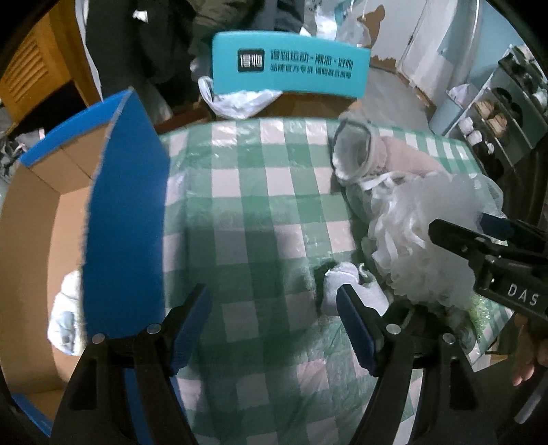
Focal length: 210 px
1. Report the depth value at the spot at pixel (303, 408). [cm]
14.4
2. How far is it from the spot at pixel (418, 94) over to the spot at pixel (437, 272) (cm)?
174.1
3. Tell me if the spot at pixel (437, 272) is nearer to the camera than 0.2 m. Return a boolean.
True
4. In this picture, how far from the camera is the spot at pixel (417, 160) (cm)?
16.9
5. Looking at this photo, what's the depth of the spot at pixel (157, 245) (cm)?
17.1
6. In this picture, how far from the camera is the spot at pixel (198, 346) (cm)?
15.2
